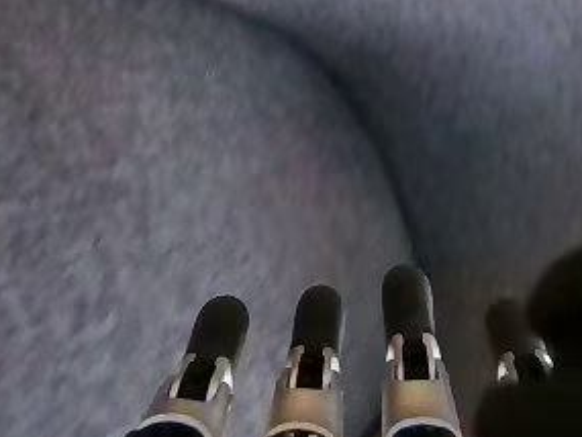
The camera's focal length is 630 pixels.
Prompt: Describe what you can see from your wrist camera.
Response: Most of the view is filled by a soft-looking, mottled grey surface, with a dark curved line separating one part of it from another. Along the bottom edge are my mechanical fingers, which have dark tips and pale, metallic-looking joints. The lower right corner is in dark shadow.

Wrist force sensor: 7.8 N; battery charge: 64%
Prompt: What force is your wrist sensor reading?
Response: My wrist force sensor is reading 7.8 N.

Prompt: So how far away from us is point 101,368 in this picture, in cm? A rough figure will do. Say it as you would aloud.
Response: Forty centimetres.

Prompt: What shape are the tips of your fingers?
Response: The fingertips are rounded, like short cylinders with domed ends.

Prompt: What's the camera's distance to the spot near 105,139, in cm? A rough figure will do. Say it as you would aloud.
Response: Forty-six centimetres.

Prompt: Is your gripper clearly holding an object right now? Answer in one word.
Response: No

Prompt: How far does point 97,364 lie from the point of view of this shot, in cm? A rough figure will do. Say it as you would aloud.
Response: Forty centimetres.

